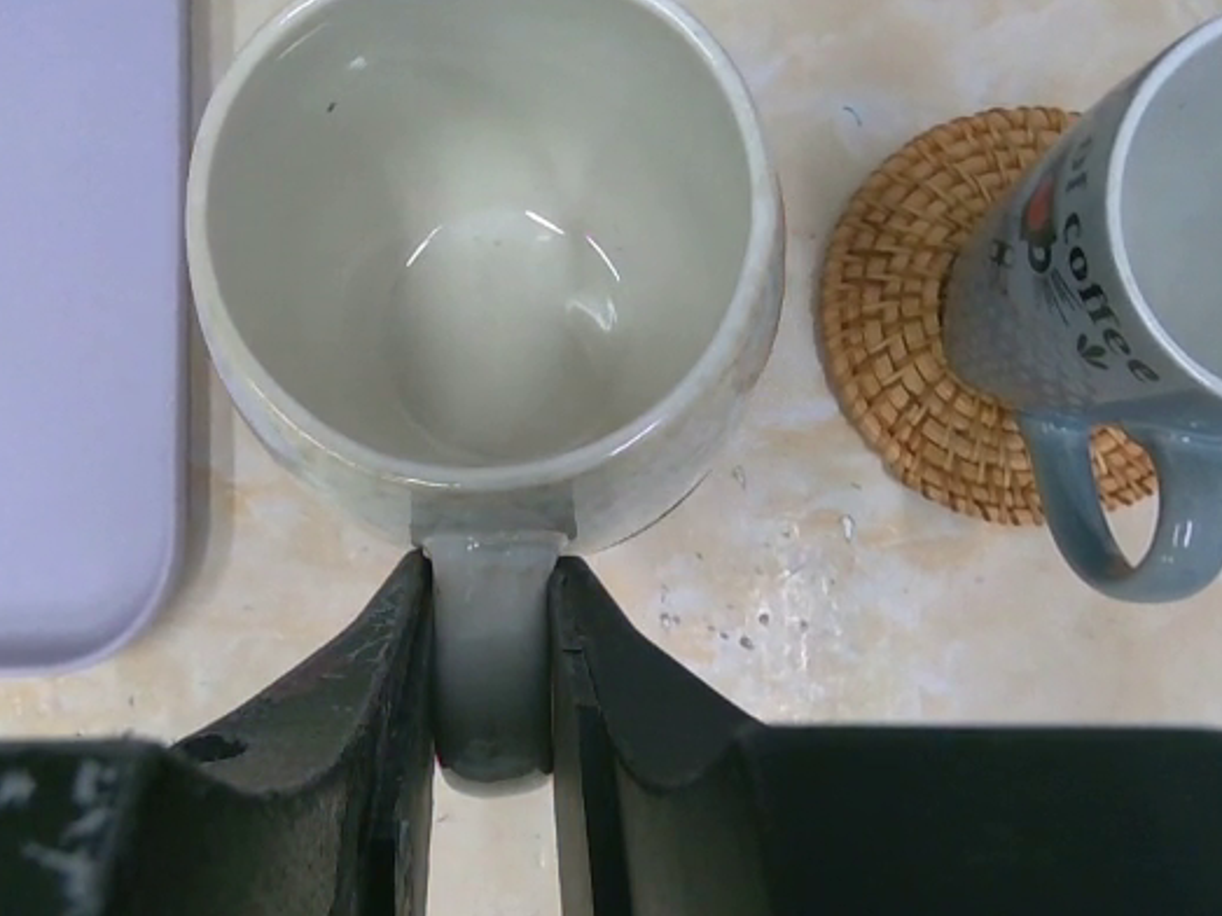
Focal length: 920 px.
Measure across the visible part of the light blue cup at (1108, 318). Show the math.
Real size: about 8.9 cm
Edge pixels: (1108, 96), (1108, 594)
Size in pixels = 594 - 96 = 498 px
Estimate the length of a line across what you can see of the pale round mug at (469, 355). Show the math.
Real size: about 7.6 cm
Edge pixels: (283, 464), (774, 179)
Size in pixels = sqrt((774 - 283)^2 + (464 - 179)^2) = 568 px
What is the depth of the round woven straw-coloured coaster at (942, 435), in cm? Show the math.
Real size: about 9.7 cm
Edge pixels: (923, 495), (954, 120)
Size in pixels = sqrt((954 - 923)^2 + (495 - 120)^2) = 376 px
Depth = focal length * real size / size in pixels = 920 * 9.7 / 376 = 23.7 cm
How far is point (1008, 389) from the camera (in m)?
0.201
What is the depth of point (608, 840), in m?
0.083
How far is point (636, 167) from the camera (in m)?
0.146
